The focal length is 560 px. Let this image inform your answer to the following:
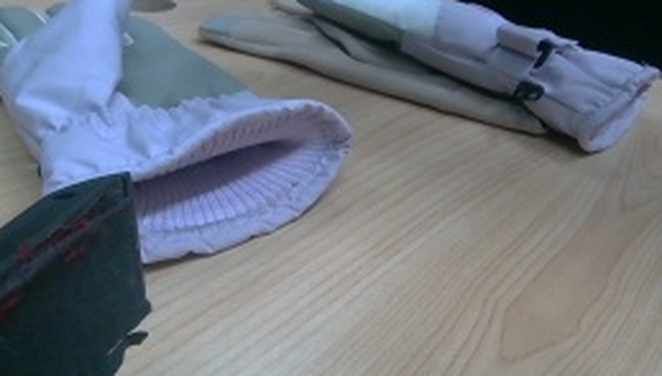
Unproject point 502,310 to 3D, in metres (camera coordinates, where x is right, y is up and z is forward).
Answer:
(0.060, -0.043, 0.191)

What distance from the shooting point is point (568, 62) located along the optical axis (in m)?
0.308

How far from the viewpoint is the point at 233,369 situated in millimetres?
160

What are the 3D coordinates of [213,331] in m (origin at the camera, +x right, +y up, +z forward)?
(-0.036, -0.044, 0.172)

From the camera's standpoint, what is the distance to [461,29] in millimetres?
334

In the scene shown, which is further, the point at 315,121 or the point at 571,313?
the point at 315,121

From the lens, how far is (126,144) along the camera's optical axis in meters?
0.208

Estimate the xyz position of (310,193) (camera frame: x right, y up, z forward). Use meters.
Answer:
(-0.008, -0.002, 0.230)

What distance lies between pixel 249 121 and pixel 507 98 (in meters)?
0.183

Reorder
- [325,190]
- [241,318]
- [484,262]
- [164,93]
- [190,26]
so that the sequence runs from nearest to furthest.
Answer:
[241,318] < [484,262] < [325,190] < [164,93] < [190,26]

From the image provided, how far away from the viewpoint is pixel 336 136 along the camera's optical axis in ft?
0.783

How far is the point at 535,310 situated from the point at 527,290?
0.43 inches

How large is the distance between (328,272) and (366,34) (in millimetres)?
219

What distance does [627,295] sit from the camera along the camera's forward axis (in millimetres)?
205

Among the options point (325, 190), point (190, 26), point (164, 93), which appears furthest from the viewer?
point (190, 26)

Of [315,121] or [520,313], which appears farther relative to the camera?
[315,121]

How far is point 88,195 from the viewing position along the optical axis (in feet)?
0.253

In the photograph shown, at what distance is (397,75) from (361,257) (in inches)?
6.68

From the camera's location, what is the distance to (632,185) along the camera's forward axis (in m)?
0.280

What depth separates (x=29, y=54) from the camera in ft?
0.810

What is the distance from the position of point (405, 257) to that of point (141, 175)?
99 mm

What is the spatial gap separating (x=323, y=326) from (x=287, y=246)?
1.63 inches

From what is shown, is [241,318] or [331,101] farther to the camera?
[331,101]
